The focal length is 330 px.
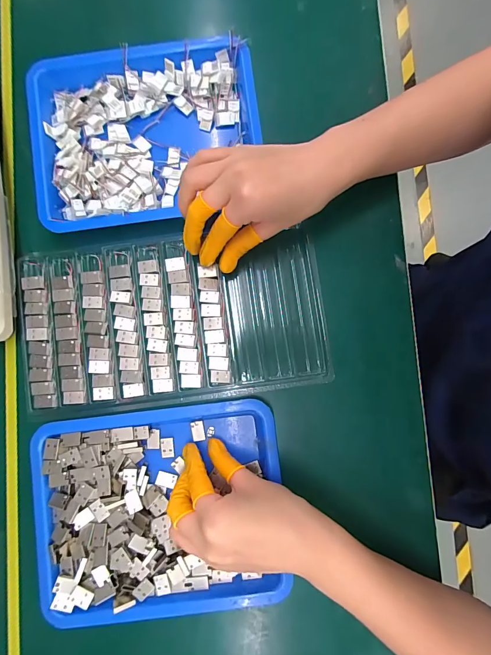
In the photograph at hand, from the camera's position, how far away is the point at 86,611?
265mm

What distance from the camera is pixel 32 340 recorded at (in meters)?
0.314

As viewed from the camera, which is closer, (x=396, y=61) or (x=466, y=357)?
(x=466, y=357)

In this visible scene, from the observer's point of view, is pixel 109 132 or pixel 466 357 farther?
pixel 109 132

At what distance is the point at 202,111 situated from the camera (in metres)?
0.346

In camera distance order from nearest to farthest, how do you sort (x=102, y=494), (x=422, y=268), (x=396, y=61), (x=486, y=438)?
(x=486, y=438), (x=102, y=494), (x=422, y=268), (x=396, y=61)

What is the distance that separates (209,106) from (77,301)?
0.237 metres

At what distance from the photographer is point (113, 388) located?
0.310 meters

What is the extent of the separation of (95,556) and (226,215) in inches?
12.34

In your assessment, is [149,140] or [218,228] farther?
[149,140]

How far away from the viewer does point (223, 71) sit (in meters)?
0.343

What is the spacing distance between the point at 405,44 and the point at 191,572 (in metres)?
1.681

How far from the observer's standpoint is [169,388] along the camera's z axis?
0.310m

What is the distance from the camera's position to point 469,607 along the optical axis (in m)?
0.257

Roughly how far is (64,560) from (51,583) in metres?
0.019

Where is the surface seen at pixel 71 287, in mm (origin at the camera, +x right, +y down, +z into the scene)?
(-170, -37, 323)

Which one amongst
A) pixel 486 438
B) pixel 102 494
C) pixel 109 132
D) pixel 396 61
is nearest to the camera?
pixel 486 438

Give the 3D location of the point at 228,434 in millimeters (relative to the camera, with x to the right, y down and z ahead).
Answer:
(-17, 104, 309)

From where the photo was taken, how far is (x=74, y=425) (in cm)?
28.9

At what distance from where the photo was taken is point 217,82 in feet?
1.135

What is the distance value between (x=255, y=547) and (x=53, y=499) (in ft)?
0.609

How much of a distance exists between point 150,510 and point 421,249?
45.64 inches

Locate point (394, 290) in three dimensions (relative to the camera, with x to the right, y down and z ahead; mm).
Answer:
(146, -35, 328)
